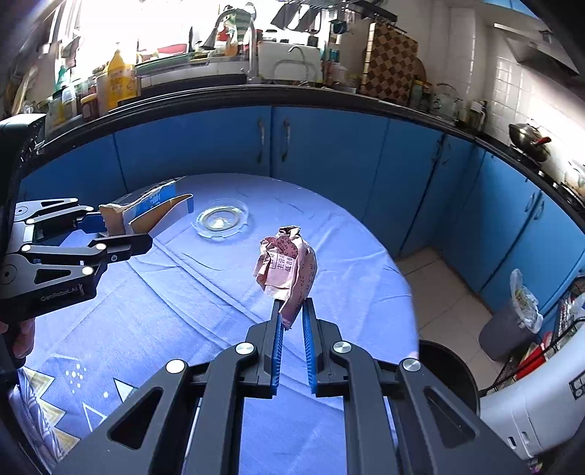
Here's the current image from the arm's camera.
> Given pixel column 427, row 143 and pixel column 177, row 141, return the one farther from the camera. Reply in plain English.
In terms of distance to the camera, between pixel column 427, row 143 and pixel column 177, row 141 the larger belongs to pixel column 427, row 143.
> Work out how far pixel column 252, row 202 is from the camera's viewpoint. A rough figure will do. Reply in plain English.
From the lens, pixel column 252, row 202 is about 0.37m away.
> Does pixel column 294, row 376 appear deeper in the image than pixel column 219, row 124?
No
> Let me know the depth of pixel column 147, row 95. A rough figure will do. Reply in plain English.
Looking through the camera, pixel column 147, row 95 is about 0.63m away.
> Find the distance between pixel column 252, row 202 and pixel column 219, row 124. A rough figure will do. Reply in plain English.
A string stretched from pixel column 252, row 202 to pixel column 219, row 124 would measure 0.22m.
> Is pixel column 235, row 325 less than 0.08m from the camera?
No
> For the log: distance between pixel column 427, row 143 and pixel column 294, row 376? A rough figure will do. Reply in plain English.
Pixel column 427, row 143 and pixel column 294, row 376 are 0.90m apart.
